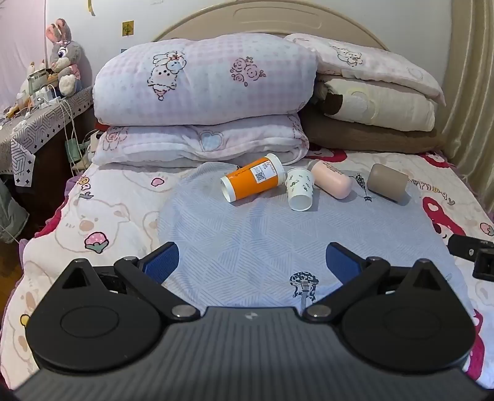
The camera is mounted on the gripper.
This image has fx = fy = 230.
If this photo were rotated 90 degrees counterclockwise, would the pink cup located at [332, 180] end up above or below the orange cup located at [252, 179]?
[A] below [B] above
B
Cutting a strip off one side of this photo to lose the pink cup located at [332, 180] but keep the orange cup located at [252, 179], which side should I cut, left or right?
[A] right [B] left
A
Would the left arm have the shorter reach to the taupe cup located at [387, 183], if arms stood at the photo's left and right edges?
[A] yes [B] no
B
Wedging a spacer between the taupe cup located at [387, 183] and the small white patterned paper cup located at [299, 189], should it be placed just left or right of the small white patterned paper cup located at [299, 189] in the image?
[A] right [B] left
A
